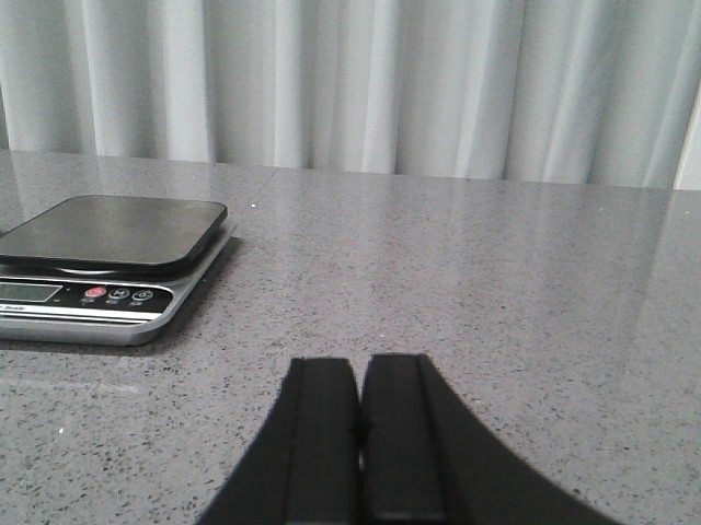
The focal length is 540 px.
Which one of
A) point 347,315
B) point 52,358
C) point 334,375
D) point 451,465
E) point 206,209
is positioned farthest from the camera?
point 206,209

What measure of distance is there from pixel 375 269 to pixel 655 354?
0.21 m

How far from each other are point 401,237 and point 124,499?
1.171ft

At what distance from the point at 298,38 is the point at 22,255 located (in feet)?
1.63

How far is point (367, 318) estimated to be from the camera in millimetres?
367

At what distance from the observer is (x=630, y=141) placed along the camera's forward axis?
762 mm

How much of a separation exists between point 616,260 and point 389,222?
217mm

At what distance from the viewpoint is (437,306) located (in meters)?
0.39

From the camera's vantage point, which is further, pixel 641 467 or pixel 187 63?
pixel 187 63

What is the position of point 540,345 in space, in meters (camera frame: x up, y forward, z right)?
(-0.061, 0.347, 0.124)

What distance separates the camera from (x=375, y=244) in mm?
505

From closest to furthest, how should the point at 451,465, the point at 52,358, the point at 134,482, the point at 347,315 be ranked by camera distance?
the point at 451,465 < the point at 134,482 < the point at 52,358 < the point at 347,315

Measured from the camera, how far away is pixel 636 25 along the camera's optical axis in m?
0.71

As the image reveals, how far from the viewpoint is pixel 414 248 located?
0.50m

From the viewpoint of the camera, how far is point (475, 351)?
13.19 inches

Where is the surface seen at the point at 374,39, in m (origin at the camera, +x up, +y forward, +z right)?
(0.281, 0.724, 0.036)

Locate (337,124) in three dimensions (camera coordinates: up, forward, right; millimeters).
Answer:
(181, 778, -13)

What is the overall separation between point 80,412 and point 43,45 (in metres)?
0.69

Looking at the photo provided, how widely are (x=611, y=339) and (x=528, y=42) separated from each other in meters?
0.50

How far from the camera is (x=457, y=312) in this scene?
38.4 centimetres

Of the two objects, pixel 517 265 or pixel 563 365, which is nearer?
pixel 563 365

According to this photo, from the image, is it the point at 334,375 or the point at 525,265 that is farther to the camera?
the point at 525,265

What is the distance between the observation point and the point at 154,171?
2.379 ft
